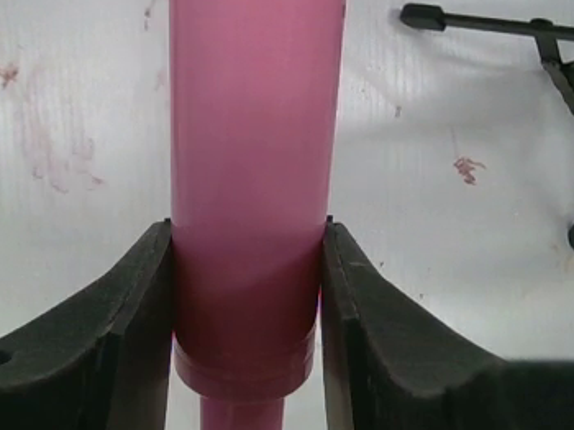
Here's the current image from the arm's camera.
<question>Nearer to camera: the spot at pixel (50, 258), or the spot at pixel (433, 135)? Reply in plain English.</question>
<answer>Of the spot at pixel (50, 258) and the spot at pixel (433, 135), the lower depth value goes to the spot at pixel (50, 258).</answer>
<question>Nearer to camera: the spot at pixel (113, 194), or the spot at pixel (435, 365)? Reply in plain English.</question>
<answer>Of the spot at pixel (113, 194) and the spot at pixel (435, 365), the lower depth value goes to the spot at pixel (435, 365).</answer>
<question>Nearer to camera: the spot at pixel (184, 135), or the spot at pixel (484, 324)? Reply in plain English.</question>
<answer>Of the spot at pixel (184, 135) and the spot at pixel (484, 324), the lower depth value goes to the spot at pixel (184, 135).</answer>
<question>the spot at pixel (112, 38) further than 0.13m from cam</question>
<answer>yep</answer>
<question>What's the length of the vector from the spot at pixel (433, 135) to the spot at pixel (184, 135)? Reply in plain English.</question>
<answer>From the spot at pixel (433, 135) to the spot at pixel (184, 135) it is 0.23m.</answer>
<question>How far apart, point to point, are the spot at pixel (112, 38) and the spot at pixel (484, 324)? Reply in plain English.</question>
<answer>The Euclidean distance from the spot at pixel (112, 38) to the spot at pixel (484, 324) measures 0.24m.</answer>
